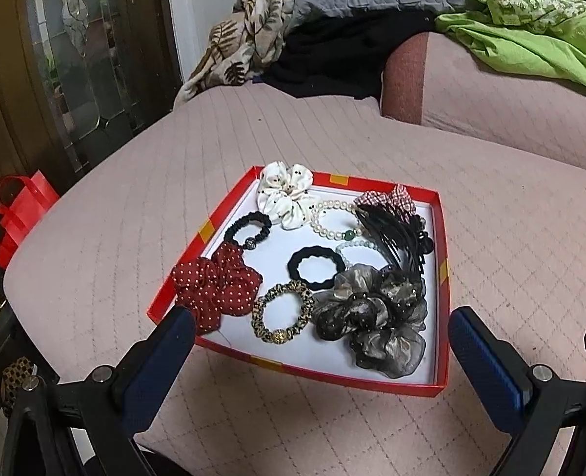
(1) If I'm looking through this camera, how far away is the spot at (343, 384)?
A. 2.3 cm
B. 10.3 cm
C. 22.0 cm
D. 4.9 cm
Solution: C
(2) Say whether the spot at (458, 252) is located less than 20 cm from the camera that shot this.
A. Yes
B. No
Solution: B
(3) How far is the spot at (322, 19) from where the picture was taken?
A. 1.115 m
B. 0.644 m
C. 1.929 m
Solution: B
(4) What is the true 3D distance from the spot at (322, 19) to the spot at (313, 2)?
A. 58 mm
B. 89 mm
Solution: A
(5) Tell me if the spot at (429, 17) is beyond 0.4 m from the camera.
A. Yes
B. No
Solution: A
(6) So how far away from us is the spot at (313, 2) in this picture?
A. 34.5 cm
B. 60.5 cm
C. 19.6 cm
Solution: B
